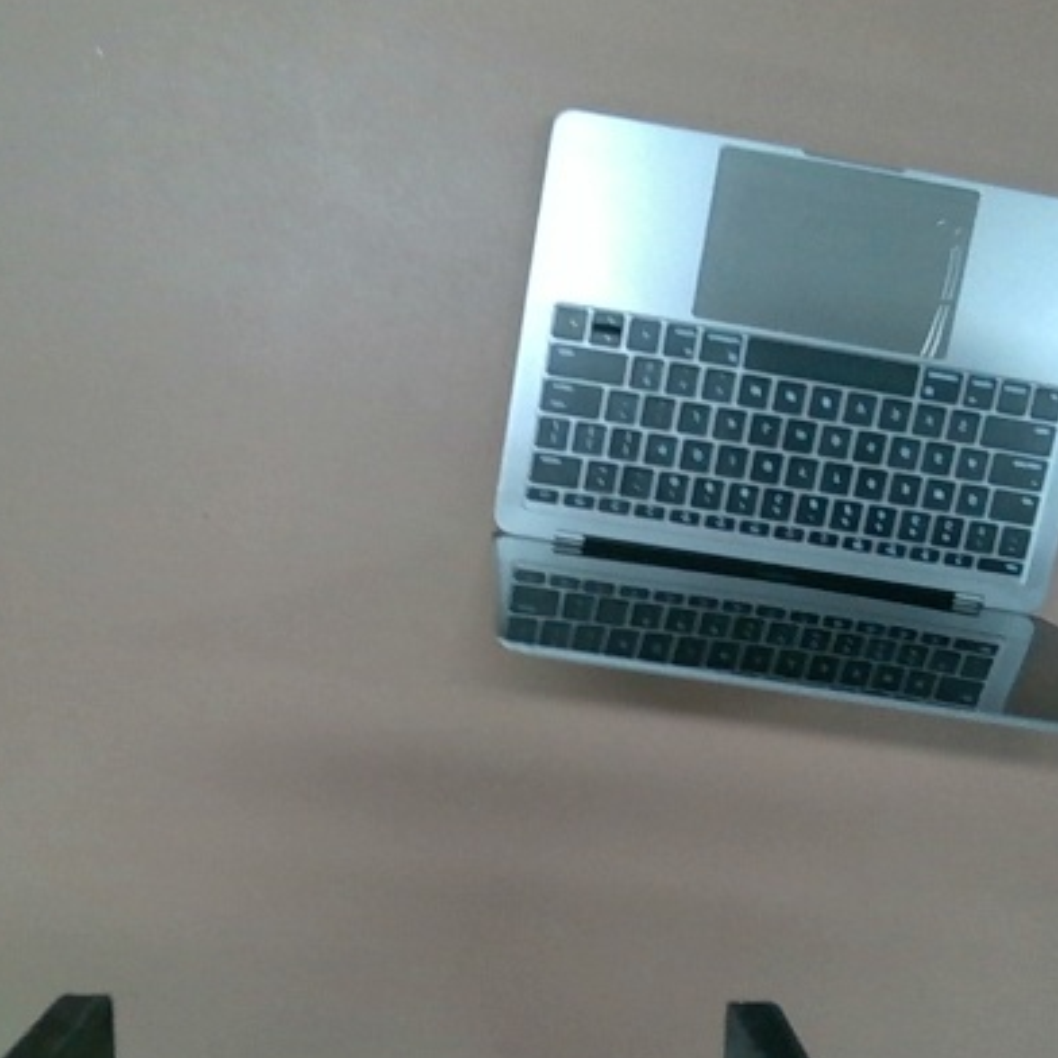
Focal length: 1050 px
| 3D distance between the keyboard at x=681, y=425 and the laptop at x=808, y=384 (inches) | 2.7 |
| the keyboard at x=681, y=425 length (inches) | 10.7 |
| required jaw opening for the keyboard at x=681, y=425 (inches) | 3.9 |
